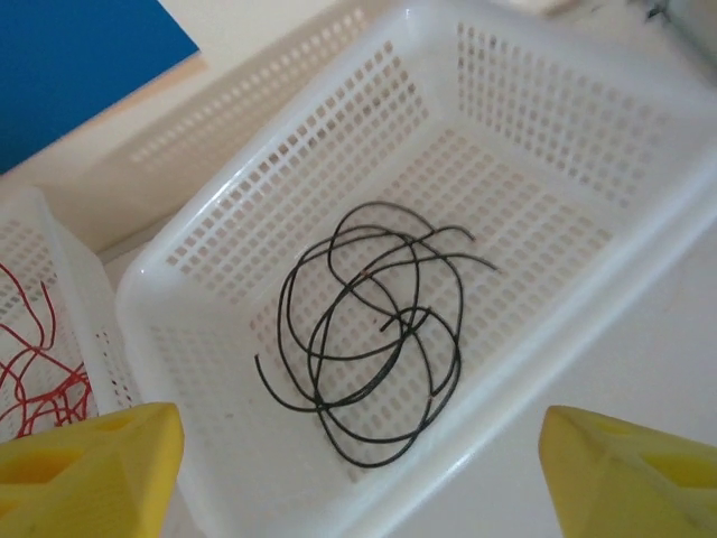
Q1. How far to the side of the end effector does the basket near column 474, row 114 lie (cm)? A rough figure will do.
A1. 10 to the right

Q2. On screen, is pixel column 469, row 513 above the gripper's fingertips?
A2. no

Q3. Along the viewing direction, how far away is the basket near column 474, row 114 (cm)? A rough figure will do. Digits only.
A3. 37

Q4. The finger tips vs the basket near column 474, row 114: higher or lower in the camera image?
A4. lower

